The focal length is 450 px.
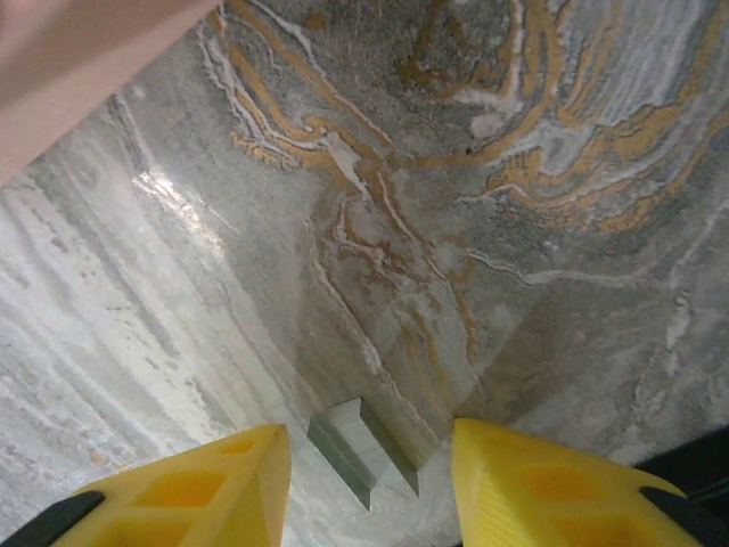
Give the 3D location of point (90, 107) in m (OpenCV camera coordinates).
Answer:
(-0.041, -0.025, 0.066)

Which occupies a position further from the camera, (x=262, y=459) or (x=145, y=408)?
(x=145, y=408)

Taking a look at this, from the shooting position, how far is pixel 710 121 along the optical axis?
0.209 ft

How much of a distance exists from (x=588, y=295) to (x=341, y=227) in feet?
0.146

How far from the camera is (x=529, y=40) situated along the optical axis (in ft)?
0.198

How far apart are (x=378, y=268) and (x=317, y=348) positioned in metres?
0.021

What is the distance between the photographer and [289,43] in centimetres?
6.1

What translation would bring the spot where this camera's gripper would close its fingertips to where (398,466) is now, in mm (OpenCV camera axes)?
(6, 7, 4)

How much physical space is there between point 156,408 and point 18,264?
3.9 centimetres

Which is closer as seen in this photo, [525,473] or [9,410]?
[525,473]

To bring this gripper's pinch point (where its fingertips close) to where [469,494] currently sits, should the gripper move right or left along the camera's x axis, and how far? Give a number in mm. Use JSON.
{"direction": "right", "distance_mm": 18}

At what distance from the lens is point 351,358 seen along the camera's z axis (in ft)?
0.282

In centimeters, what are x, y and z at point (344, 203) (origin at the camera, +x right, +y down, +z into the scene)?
(-0.3, -1.1, 7.2)

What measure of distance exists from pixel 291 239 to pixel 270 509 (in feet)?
0.157

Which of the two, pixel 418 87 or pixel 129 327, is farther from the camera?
pixel 129 327

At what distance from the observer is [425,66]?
62 millimetres

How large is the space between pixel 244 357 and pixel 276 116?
0.046 meters

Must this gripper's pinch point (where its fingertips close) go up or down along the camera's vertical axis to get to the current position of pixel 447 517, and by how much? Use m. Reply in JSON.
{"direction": "down", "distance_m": 0.023}

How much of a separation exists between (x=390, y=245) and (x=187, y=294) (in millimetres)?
38

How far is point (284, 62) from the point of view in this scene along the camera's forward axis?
6.2 centimetres

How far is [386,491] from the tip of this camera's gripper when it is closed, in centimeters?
1.8

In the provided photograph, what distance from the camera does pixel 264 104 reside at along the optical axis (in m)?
0.065

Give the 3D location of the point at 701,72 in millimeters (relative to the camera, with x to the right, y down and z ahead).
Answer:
(46, -28, 61)

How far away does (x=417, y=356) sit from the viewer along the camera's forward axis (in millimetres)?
85

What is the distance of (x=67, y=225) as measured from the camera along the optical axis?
7.6cm
